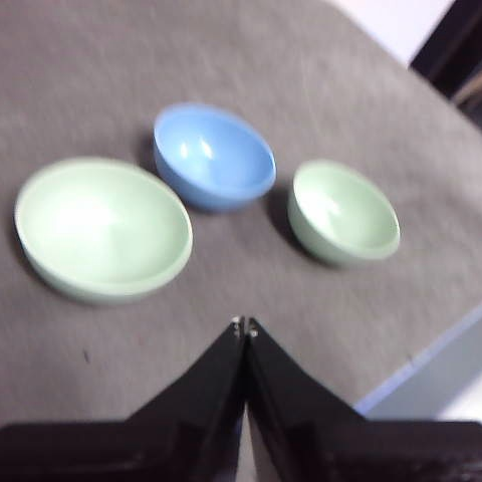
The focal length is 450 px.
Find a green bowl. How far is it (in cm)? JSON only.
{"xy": [103, 229], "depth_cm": 41.9}
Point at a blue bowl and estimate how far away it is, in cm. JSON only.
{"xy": [214, 155], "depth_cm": 54.4}
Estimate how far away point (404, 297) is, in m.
0.54
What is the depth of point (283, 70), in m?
0.79
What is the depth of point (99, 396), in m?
0.34
